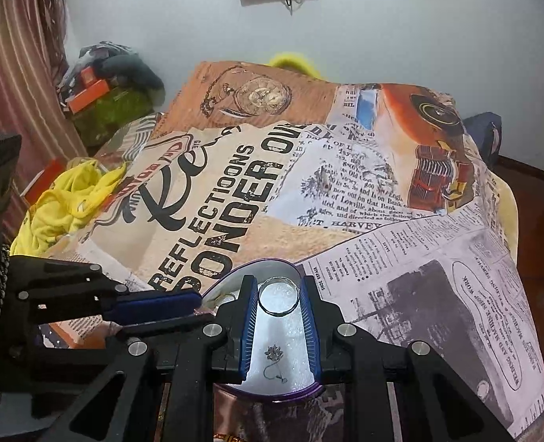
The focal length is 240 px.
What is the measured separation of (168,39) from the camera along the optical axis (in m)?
1.12

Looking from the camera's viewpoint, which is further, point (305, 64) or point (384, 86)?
point (305, 64)

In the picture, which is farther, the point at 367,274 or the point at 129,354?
the point at 367,274

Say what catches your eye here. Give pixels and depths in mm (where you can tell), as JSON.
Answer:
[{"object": "plain silver ring", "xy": [277, 297]}, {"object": "small silver earring", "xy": [275, 358], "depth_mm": 132}]

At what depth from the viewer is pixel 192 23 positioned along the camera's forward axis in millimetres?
1030

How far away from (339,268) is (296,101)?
1.429ft

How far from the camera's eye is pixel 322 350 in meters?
0.07

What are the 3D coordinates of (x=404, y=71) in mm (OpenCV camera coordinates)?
(694, -789, 966)

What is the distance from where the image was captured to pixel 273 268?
0.577ft

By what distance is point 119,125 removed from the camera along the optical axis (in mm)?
1246

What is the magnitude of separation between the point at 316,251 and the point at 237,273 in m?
0.07

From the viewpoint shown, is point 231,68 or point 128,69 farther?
point 128,69

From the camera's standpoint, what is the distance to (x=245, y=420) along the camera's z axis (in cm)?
11.7

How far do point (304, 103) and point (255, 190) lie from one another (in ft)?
1.11

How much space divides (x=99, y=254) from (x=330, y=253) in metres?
0.23

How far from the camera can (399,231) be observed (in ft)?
0.68

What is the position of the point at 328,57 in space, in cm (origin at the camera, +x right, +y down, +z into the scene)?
(29.5, -86.1, 105.4)

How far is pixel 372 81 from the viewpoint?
1.08 meters
